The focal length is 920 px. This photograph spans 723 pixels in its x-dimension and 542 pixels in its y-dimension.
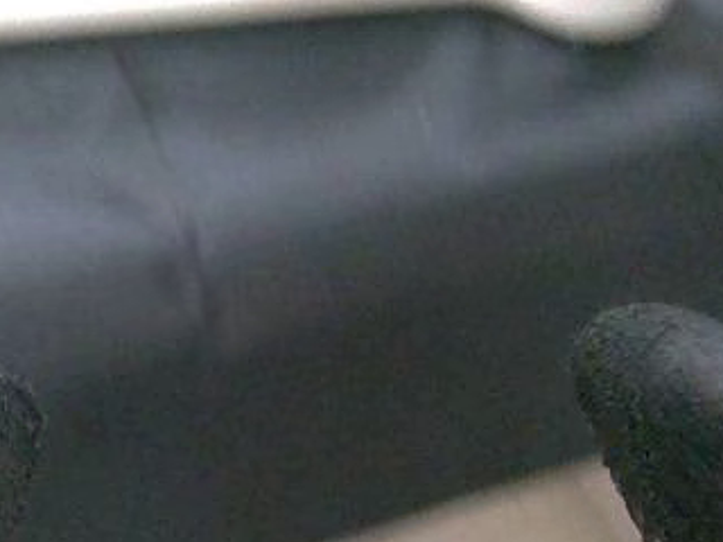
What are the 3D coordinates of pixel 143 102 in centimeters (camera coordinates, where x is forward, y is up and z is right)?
(21.6, 4.0, -5.2)

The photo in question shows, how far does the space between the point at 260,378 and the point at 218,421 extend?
0.050 ft

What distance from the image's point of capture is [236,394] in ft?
0.691

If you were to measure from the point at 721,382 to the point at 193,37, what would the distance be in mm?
181

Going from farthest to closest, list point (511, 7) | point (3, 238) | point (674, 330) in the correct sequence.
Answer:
point (511, 7)
point (3, 238)
point (674, 330)

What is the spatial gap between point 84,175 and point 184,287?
1.39 inches

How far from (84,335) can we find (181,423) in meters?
0.034

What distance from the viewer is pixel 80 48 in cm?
22.4

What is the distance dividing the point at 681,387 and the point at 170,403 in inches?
5.48

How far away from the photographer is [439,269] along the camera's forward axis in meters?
0.218

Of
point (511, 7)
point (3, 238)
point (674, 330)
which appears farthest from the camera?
point (511, 7)

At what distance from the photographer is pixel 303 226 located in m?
0.203

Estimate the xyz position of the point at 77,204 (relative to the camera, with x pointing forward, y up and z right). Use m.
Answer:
(0.196, 0.015, -0.062)

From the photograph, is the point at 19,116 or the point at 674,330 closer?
the point at 674,330

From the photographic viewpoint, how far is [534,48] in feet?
0.817

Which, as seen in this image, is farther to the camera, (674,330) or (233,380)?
(233,380)

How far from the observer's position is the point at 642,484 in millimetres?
93

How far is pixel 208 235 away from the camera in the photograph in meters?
0.197

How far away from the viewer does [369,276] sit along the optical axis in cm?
21.0

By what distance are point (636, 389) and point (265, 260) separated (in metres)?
0.115

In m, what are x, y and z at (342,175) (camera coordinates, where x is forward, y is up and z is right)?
(0.211, 0.022, -0.005)

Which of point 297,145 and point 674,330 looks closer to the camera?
point 674,330

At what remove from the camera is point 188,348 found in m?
0.199
